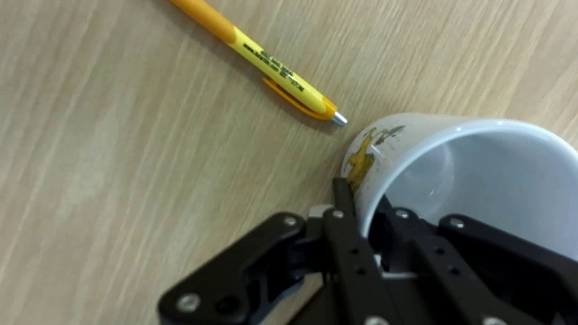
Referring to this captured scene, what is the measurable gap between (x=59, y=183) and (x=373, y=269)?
0.586ft

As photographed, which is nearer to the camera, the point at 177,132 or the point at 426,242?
the point at 426,242

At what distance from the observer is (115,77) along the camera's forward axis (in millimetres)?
176

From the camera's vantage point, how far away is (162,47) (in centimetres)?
17.6

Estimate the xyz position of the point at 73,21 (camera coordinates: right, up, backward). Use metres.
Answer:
(-0.109, 0.071, -0.166)

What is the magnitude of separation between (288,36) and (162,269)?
15.9cm

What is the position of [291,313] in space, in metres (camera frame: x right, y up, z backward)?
(0.000, -0.101, -0.224)

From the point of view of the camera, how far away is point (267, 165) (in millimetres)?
201

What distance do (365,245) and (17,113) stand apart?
0.186 meters

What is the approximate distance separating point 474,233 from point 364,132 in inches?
3.34

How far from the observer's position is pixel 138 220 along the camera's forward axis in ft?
0.643

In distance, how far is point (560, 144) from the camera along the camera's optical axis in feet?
0.412

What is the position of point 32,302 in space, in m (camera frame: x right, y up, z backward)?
(-0.154, -0.082, -0.197)

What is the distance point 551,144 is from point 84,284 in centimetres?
24.8

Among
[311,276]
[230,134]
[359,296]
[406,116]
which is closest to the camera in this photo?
[359,296]

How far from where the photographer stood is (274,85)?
0.188m

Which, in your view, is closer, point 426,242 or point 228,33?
point 426,242

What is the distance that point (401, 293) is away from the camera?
8.9 cm

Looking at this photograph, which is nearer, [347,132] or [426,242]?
[426,242]

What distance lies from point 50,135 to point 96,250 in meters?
0.070

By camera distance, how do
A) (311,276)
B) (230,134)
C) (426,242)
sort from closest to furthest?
(426,242)
(230,134)
(311,276)

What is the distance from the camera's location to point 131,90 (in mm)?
178

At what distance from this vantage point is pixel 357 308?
7.3cm
